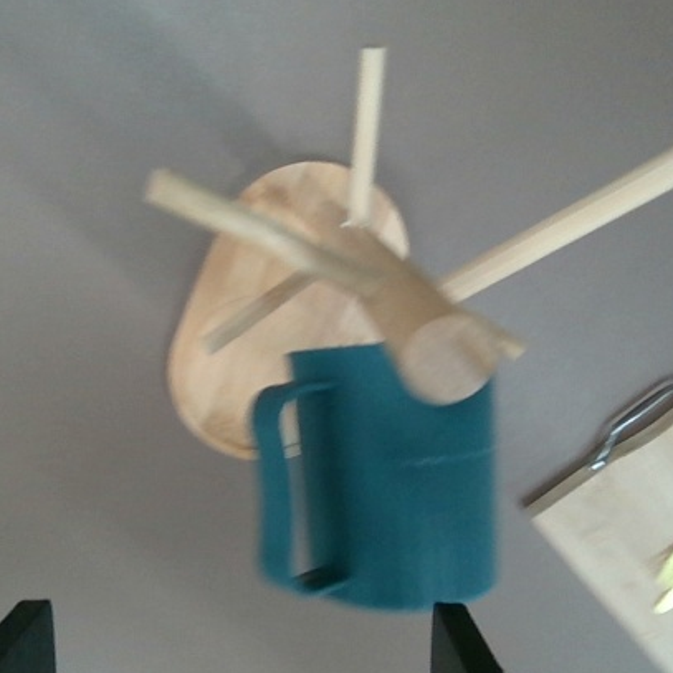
Is the cup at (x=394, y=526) leftward or rightward of the gripper? Tell me briefly.
Answer:
Measured against the claw, the cup lies right.
Is the handle at (x=319, y=579) located on the left relative to the gripper in this image? True or false?
Answer:
False
what's the forward distance to the handle at (x=319, y=579) from the fingertips along the gripper's axis
Report lengths in inches. Round it. Use a full sentence.
Answer:
Along where the gripper points, the separation between its tips and the handle at (x=319, y=579) is 3 inches.
Does the TCP fall short of the cup after 2 inches along its heading? True or false?
Answer:
True
Which way in the onboard image, up or down, gets the tool pointing at the cup? Use a full sentence.
Answer:
Seen from the hand camera, aiming at the cup calls for a shift up.
